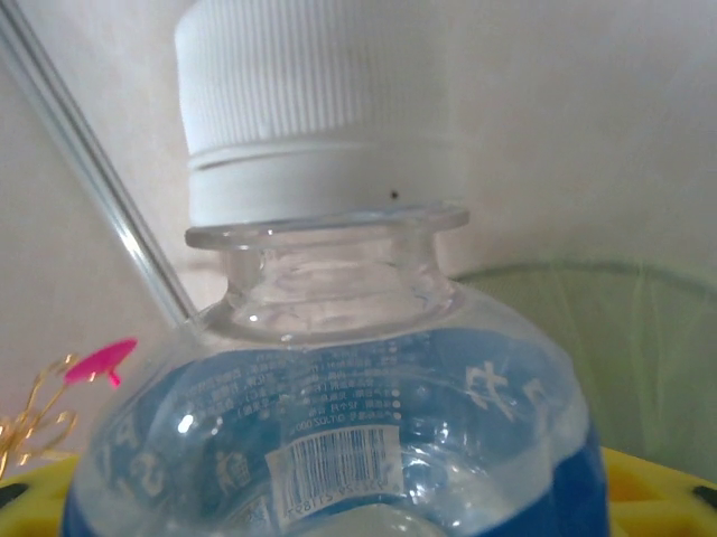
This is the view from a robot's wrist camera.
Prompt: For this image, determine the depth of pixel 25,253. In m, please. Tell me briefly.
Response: The depth of pixel 25,253 is 0.587 m.

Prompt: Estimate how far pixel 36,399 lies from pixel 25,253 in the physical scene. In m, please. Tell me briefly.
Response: Pixel 25,253 and pixel 36,399 are 0.197 m apart.

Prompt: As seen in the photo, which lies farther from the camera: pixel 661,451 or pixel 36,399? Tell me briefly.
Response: Comparing how far pixel 661,451 and pixel 36,399 are from the camera, the farther is pixel 36,399.

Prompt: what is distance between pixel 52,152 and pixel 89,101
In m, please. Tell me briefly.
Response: A string stretched from pixel 52,152 to pixel 89,101 would measure 0.095 m.

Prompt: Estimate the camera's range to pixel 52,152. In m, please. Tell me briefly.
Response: Looking through the camera, pixel 52,152 is about 0.623 m away.

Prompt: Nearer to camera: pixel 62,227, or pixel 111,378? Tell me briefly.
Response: Comparing how far pixel 62,227 and pixel 111,378 are from the camera, the nearer is pixel 111,378.

